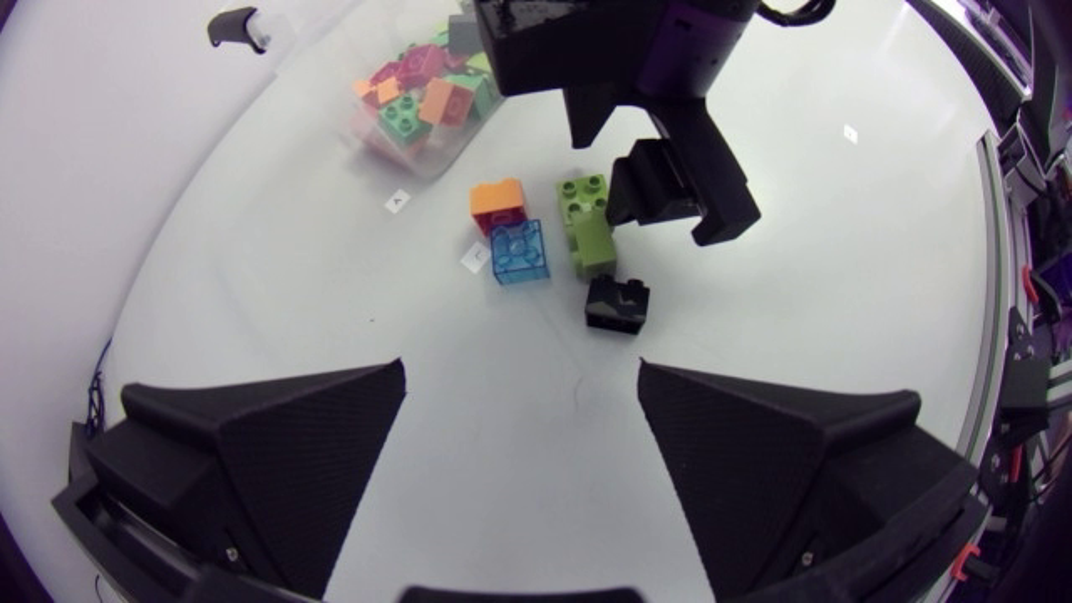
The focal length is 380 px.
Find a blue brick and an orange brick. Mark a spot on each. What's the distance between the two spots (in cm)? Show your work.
Blue brick: at (520, 260), depth ~ 21.9 cm
Orange brick: at (496, 200), depth ~ 22.2 cm
Difference in the image plane ~ 3.8 cm
Depth difference = 22.2 - 21.9 = 0.3 cm
Distance = sqrt(difference in the image plane**2 + depth difference**2) = sqrt(3.8**2 + 0.3**2) = 3.8 cm
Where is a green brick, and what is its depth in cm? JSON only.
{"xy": [582, 193], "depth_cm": 22.6}
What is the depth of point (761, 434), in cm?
4.7
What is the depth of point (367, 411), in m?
0.081
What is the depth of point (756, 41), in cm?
27.7
